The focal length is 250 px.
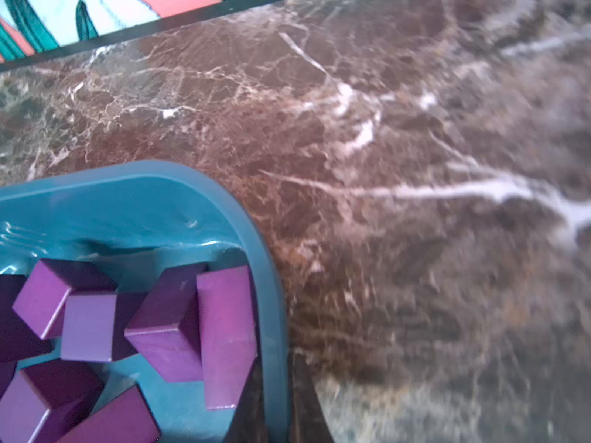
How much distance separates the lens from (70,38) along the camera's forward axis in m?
0.228

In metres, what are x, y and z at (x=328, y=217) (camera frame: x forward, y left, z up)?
(0.137, -0.017, 0.002)

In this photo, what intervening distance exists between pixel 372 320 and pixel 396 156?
80 mm

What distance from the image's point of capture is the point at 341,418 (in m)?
0.117

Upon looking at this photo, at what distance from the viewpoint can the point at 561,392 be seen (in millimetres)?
108

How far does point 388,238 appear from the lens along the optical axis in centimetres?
13.0

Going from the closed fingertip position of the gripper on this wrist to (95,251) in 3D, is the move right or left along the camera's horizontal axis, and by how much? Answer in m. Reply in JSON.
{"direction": "left", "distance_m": 0.112}

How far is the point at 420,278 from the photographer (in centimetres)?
12.4

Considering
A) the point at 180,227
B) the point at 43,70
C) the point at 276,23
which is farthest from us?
the point at 43,70

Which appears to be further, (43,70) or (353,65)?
(43,70)

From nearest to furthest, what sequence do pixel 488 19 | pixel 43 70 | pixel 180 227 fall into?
pixel 180 227
pixel 488 19
pixel 43 70

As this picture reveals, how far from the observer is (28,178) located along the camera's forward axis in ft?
0.588

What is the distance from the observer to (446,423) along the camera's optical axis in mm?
111

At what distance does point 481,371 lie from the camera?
0.113 metres

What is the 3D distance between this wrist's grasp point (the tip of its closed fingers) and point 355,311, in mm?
50

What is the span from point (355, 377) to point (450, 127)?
126 mm

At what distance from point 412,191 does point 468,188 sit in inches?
0.99

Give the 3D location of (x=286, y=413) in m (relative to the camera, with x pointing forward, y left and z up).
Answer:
(0.065, 0.003, -0.048)

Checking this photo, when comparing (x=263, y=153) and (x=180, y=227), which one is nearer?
(x=180, y=227)

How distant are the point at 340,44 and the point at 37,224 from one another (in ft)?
0.625

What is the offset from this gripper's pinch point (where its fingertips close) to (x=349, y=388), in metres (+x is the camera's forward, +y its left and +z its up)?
(0.025, -0.033, -0.021)

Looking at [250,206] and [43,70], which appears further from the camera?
[43,70]

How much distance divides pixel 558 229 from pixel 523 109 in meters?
0.056

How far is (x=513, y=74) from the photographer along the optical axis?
0.137m

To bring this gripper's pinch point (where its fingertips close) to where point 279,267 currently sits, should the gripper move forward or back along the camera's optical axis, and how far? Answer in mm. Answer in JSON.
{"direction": "forward", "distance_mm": 41}

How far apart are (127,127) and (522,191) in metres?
0.237

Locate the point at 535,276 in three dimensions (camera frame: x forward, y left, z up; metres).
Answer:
(0.118, -0.104, -0.023)
